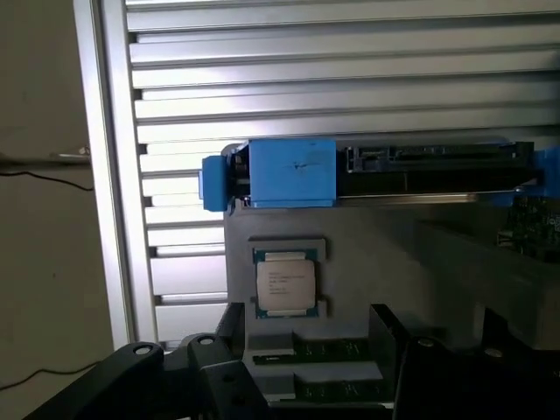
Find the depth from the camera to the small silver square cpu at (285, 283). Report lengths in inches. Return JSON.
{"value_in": 9.9}
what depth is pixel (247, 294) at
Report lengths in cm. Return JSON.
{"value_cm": 26.4}
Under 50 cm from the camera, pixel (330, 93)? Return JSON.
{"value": true}
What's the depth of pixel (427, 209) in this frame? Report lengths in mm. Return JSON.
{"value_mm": 259}
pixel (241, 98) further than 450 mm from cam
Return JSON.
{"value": false}
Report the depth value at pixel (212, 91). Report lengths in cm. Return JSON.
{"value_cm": 25.4}
